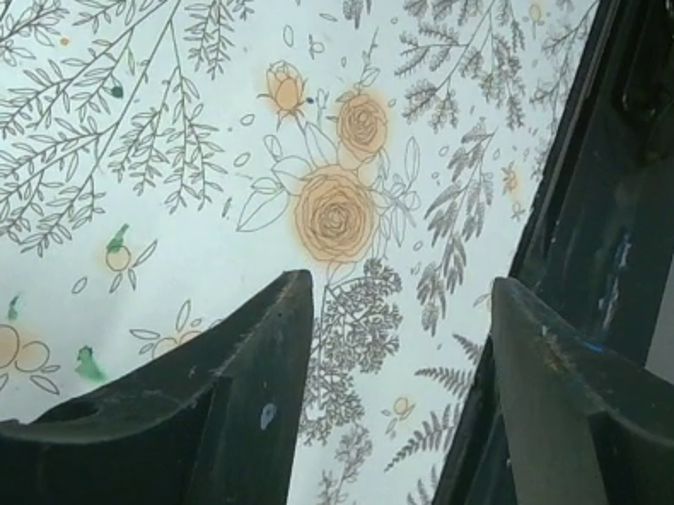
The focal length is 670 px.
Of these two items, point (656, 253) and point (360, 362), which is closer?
point (360, 362)

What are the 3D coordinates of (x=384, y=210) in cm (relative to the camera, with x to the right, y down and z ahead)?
(2.1, -1.9, 29.5)

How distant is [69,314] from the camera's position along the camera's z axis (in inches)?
8.82

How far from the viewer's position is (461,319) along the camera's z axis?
322mm

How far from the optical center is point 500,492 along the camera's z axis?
0.342 metres

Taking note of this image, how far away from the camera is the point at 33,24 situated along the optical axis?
215 millimetres

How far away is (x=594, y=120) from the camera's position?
38.2 cm

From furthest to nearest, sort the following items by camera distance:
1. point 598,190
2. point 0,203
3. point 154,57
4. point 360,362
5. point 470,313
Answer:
point 598,190 → point 470,313 → point 360,362 → point 154,57 → point 0,203

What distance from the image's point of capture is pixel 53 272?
0.725ft

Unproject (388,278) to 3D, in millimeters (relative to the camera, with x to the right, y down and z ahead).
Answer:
(23, 11, 297)

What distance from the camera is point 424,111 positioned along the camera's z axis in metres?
0.306

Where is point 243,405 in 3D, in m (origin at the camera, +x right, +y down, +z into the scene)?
(-0.012, 0.020, 0.093)

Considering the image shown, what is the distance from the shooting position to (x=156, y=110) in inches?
9.33

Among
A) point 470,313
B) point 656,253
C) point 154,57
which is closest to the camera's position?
point 154,57

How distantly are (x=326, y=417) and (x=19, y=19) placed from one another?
0.181 m

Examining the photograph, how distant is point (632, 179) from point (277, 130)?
0.829 feet

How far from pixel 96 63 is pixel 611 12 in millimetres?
311

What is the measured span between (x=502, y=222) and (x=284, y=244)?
0.128 m

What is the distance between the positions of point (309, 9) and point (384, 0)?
0.041 metres

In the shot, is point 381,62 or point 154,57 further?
point 381,62

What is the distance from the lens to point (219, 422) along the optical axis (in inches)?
3.22

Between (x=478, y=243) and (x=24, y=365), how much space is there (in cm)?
20.3

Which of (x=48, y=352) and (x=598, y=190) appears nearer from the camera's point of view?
(x=48, y=352)
